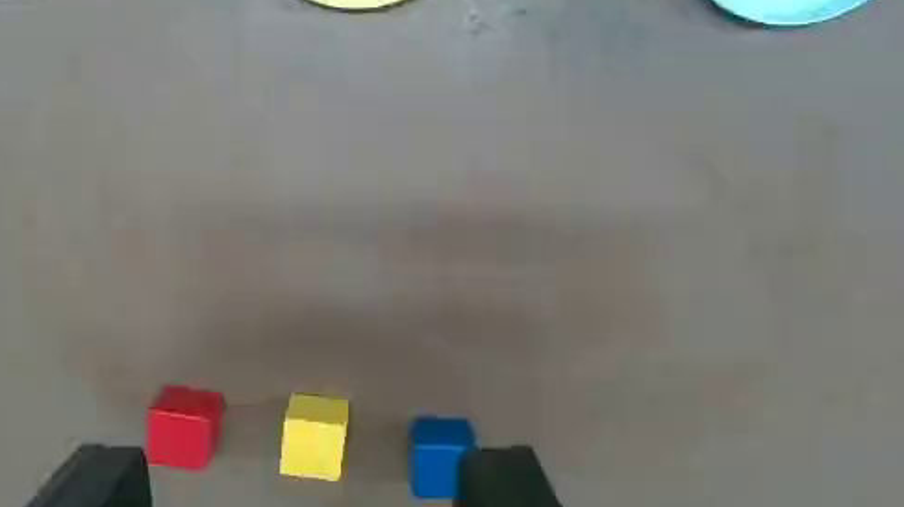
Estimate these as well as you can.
### I'm wondering whether the red cube at pixel (186,415) is less wide than 3 cm. Reply YES or NO.
NO

### To grasp the yellow cube at pixel (317,419), what opening width is needed?
Roughly 4.8 cm

### How far is the small solid dark-blue cube at pixel (441,441) to the yellow cube at pixel (317,419)?
Roughly 10.0 cm

